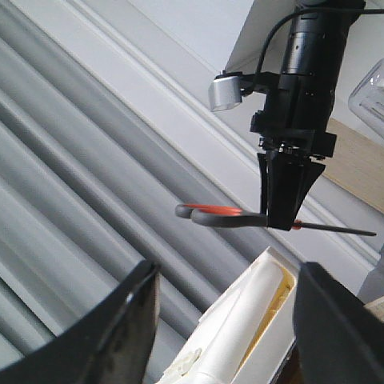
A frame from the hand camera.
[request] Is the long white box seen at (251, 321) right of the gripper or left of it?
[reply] right
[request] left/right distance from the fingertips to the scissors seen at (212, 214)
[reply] 0.9 cm left
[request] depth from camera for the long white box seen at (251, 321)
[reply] approximately 37.8 cm
